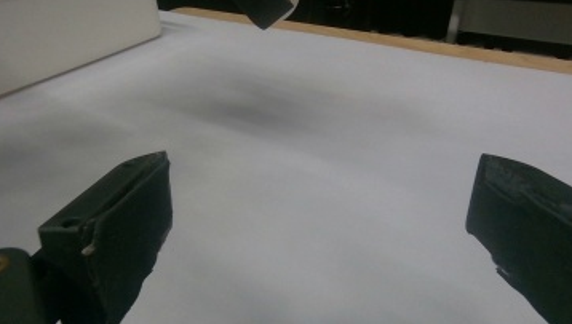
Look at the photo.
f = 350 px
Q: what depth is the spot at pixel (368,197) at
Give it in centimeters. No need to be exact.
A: ~23cm
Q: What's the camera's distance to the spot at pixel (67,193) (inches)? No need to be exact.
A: ~10in
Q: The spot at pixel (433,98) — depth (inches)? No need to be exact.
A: ~13in
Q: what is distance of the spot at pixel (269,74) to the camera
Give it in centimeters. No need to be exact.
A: ~39cm
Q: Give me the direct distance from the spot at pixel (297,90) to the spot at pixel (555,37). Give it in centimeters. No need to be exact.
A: ~162cm
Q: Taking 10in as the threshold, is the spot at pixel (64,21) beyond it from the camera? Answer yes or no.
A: yes
